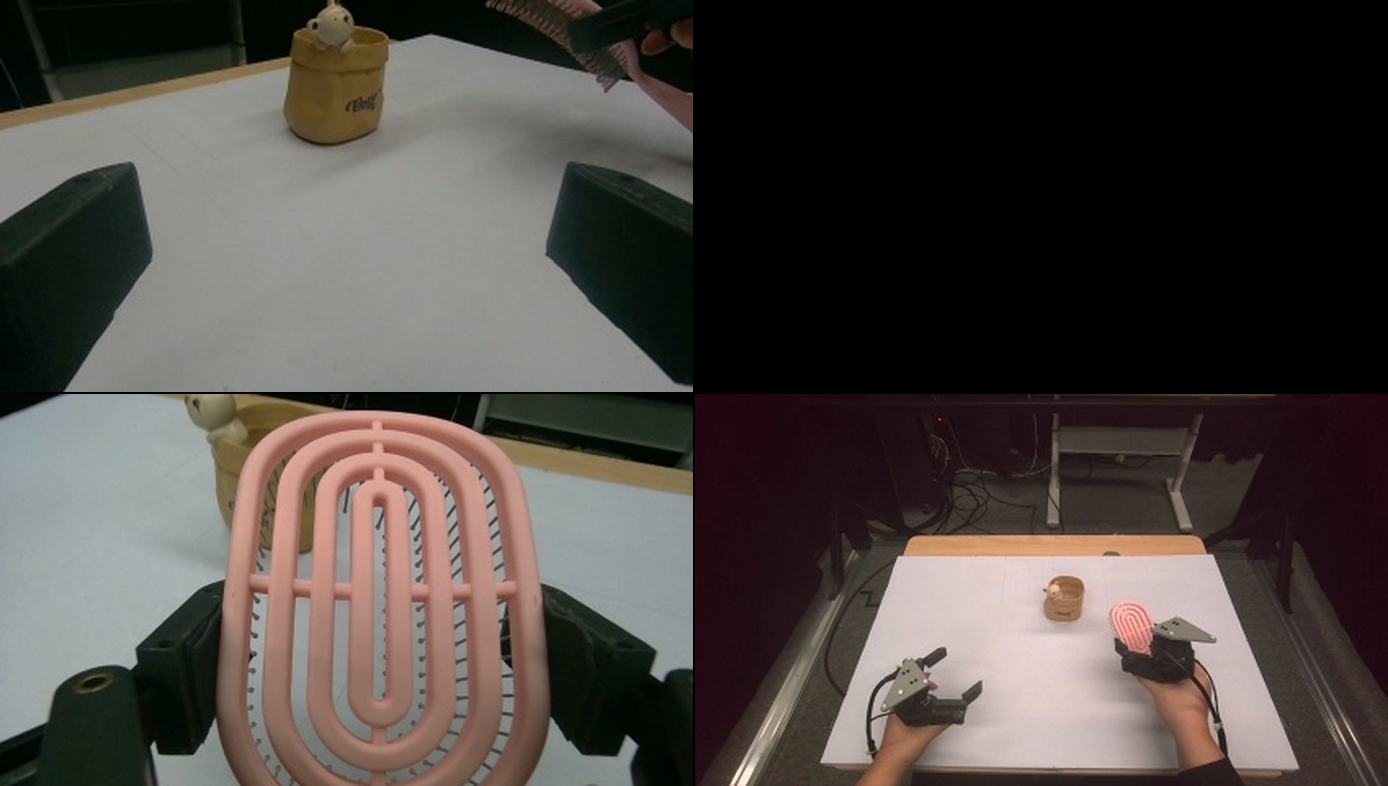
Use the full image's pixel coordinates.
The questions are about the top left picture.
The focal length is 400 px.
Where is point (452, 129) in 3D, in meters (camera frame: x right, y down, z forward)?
(0.096, -0.061, 0.372)

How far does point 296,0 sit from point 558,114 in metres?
1.975

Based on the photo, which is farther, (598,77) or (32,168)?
(598,77)

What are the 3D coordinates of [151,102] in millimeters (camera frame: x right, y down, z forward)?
(-191, -91, 388)

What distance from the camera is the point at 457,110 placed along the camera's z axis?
41.5cm

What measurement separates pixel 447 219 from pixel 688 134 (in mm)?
307

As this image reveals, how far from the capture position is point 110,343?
0.536 ft

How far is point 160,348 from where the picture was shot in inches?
6.44

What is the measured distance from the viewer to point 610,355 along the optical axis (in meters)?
0.178

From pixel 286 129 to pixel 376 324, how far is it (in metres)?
0.217

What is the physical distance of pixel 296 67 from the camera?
0.312 meters

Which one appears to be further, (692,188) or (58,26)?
(58,26)

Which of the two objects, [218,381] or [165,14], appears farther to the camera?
[165,14]

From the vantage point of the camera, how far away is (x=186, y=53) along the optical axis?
1657 millimetres

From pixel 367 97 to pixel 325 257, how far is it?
0.154 metres

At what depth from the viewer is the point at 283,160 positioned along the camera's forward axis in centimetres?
30.5

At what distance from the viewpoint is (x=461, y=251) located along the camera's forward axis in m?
0.229
